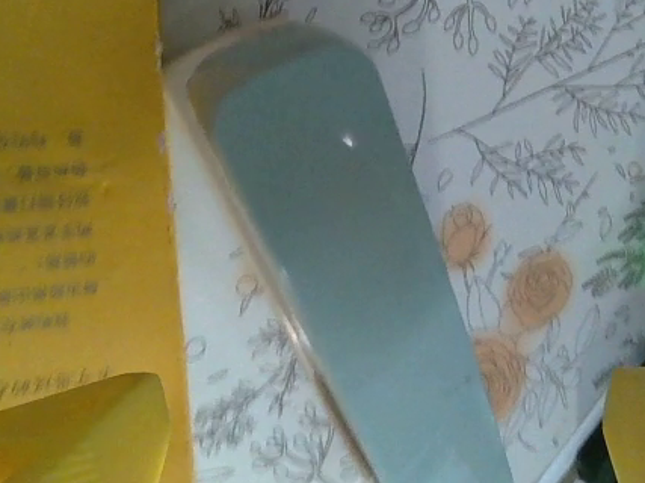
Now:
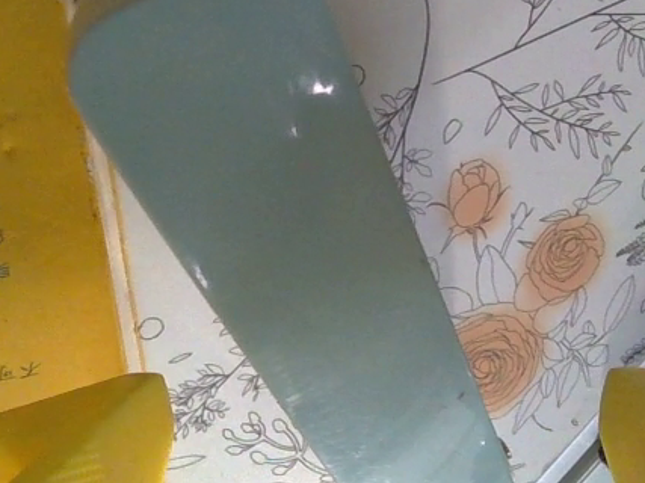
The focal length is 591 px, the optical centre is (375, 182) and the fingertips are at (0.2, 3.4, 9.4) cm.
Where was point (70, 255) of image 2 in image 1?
[146, 276]
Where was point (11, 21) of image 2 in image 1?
[119, 88]
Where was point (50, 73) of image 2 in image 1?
[145, 127]
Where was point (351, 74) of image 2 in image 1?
[394, 129]
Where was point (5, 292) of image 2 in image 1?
[92, 306]
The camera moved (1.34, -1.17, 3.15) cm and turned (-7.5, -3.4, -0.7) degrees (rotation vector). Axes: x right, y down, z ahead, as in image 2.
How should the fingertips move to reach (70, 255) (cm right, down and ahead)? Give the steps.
Same point in image 1: (146, 276)
Lens distortion: small
With the camera's turn undone = (146, 276) rotated by (7.5, 3.4, 0.7) degrees = (187, 194)
Shift in x = 187 − 70 = 117 px
Pixels from centre = 187 − 375 = -188 px
Depth = (focal length × move right − pixels from centre × move ahead) ÷ shift = (591 × 1.34 − (-188) × 3.15) ÷ 117 = (791.94 − (-592.2)) ÷ 117 = 1384.14 ÷ 117 = 11.8 cm
Right of the camera = (x − centre x) × depth ÷ focal length = (70 − 375) × 11.8 ÷ 591 = -6.1 cm
Down from the camera = (y − centre y) × depth ÷ focal length = (255 − 182) × 11.8 ÷ 591 = 1.5 cm
Offset = (right, down, depth) − fingertips = (-6.1, 1.5, 11.8) − (0.2, 3.4, 9.4) = (-6.3, -1.9, 2.4) cm
Is that point where the fingertips would close? no
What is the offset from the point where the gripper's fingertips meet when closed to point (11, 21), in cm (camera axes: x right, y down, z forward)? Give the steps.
Same point in image 1: (119, 88)
Lens distortion: small
With the camera's turn undone = (119, 88) rotated by (7.5, 3.4, 0.7) degrees = (154, 7)
Shift in x = 154 − 11 = 143 px
Pixels from centre = 154 − 375 = -221 px
Depth = (focal length × move right − pixels from centre × move ahead) ÷ shift = (591 × 1.34 − (-221) × 3.15) ÷ 143 = (791.94 − (-696.15)) ÷ 143 = 1488.09 ÷ 143 = 10.4 cm
Right of the camera = (x − centre x) × depth ÷ focal length = (11 − 375) × 10.4 ÷ 591 = -6.4 cm
Down from the camera = (y − centre y) × depth ÷ focal length = (21 − 182) × 10.4 ÷ 591 = -2.8 cm
Offset = (right, down, depth) − fingertips = (-6.4, -2.8, 10.4) − (0.2, 3.4, 9.4) = (-6.6, -6.2, 1.0) cm
Is that point where the fingertips would close? no
